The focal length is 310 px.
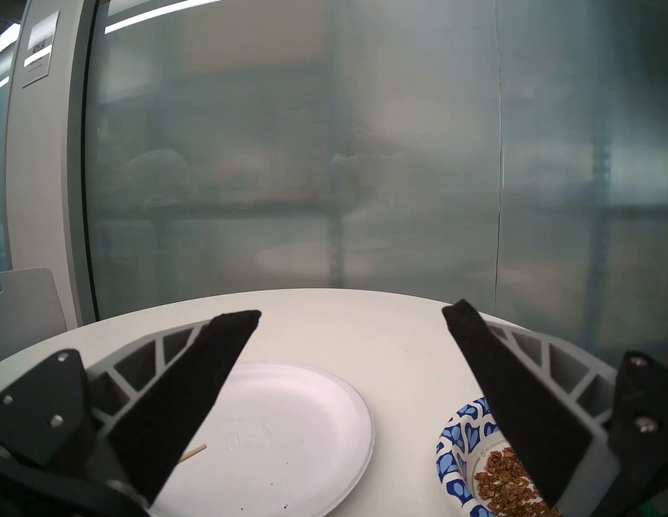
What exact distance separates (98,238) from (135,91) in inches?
20.59

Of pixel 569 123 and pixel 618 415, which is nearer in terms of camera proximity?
pixel 618 415

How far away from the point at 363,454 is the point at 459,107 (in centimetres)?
77.3

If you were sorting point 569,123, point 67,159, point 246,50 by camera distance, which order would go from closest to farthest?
point 569,123 → point 246,50 → point 67,159

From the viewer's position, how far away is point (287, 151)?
2.701ft

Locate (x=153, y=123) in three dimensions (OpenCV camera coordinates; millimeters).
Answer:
(-571, -417, 889)

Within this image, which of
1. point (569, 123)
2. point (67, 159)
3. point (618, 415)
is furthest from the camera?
point (67, 159)

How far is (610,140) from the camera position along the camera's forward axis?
64.1cm

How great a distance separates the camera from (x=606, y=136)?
2.106 feet

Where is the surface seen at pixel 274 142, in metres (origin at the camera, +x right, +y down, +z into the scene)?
(-0.169, -0.323, 0.826)

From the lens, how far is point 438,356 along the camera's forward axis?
0.448 meters

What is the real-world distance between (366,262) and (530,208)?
0.454 meters

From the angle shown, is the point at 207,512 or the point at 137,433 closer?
the point at 137,433

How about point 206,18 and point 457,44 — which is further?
point 206,18

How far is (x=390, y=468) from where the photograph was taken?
0.259 metres

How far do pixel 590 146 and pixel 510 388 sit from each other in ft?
2.971

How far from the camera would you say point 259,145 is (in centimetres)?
83.6

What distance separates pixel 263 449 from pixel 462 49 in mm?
905

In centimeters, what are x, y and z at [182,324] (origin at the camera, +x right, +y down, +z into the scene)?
(-29.1, 12.8, 58.3)

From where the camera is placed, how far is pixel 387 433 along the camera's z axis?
30.3cm

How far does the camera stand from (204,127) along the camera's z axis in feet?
2.814

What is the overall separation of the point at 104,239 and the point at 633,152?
1662mm

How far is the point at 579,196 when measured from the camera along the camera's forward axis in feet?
2.264
